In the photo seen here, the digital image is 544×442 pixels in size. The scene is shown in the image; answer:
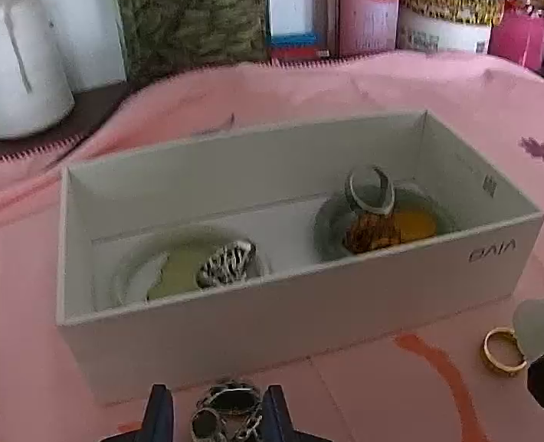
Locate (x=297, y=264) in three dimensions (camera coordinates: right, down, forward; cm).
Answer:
(1.1, 1.9, 20.9)

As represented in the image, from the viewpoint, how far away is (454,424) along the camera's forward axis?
14.9cm

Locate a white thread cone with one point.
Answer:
(17, 63)

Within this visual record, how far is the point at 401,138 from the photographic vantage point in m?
0.240

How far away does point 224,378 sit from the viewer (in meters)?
0.163

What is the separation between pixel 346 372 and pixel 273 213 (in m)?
0.095

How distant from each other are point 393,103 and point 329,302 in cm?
23.3

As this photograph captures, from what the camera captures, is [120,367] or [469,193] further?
[469,193]

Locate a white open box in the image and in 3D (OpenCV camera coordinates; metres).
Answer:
[293,308], at (0.007, 0.028, 0.151)

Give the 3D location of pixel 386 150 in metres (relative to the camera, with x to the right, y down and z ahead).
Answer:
(0.060, -0.038, 0.242)

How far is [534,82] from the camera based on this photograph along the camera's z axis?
0.371 metres

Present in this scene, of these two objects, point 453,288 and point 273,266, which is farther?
point 273,266

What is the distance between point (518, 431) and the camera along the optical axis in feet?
0.474

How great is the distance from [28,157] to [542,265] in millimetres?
295

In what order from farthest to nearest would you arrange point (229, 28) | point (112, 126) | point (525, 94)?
1. point (525, 94)
2. point (229, 28)
3. point (112, 126)

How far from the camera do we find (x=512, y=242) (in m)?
0.171

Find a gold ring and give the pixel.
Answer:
(506, 350)

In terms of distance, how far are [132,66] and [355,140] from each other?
0.679 ft

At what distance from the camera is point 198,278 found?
0.183 m

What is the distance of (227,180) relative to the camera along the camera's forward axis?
8.84 inches
